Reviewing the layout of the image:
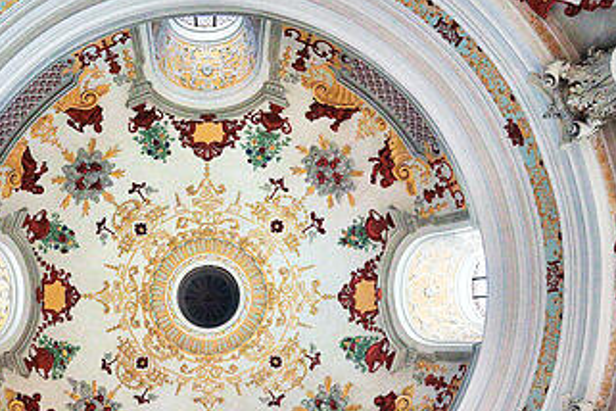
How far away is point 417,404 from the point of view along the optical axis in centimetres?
1288

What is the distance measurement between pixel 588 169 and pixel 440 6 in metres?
2.88

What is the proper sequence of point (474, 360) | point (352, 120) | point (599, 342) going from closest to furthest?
1. point (599, 342)
2. point (474, 360)
3. point (352, 120)

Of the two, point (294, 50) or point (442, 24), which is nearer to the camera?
point (442, 24)

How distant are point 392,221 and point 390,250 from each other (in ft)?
1.85

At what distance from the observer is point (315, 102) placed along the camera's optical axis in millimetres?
13505

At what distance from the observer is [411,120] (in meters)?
12.2

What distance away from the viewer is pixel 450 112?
10891 mm

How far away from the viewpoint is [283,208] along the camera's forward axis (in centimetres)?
1465

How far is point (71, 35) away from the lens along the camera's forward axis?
1018cm

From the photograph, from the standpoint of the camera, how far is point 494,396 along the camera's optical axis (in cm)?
1090

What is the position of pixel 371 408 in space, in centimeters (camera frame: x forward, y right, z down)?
(1354, 126, 409)

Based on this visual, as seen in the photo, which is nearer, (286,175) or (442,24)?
(442,24)

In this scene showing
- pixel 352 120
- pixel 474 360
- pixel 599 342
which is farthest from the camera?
pixel 352 120

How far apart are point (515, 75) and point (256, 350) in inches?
303

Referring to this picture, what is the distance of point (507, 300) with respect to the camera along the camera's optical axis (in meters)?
10.9

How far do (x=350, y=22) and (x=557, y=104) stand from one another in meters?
3.16

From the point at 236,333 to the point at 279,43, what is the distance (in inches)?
236

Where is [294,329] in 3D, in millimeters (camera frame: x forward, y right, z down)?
(14570, -314, 2695)

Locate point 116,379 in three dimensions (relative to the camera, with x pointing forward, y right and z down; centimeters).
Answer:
(1387, -413, 372)

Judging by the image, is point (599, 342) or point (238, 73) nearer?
point (599, 342)

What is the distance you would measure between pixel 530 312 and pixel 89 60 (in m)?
8.33

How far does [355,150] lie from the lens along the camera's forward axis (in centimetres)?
1383
